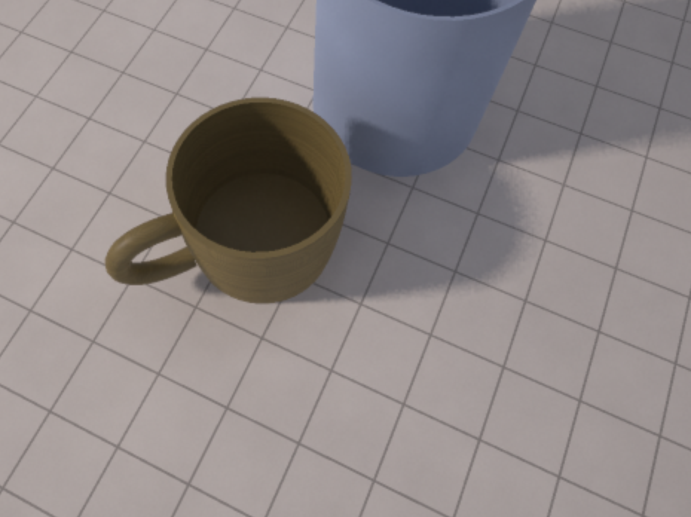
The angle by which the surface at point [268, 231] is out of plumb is 90°.
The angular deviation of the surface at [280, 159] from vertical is 5°.
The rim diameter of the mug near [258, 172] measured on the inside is 69 millimeters.
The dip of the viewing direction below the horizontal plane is 66°.
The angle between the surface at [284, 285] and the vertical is 5°.
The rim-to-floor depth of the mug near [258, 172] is 54 millimeters.
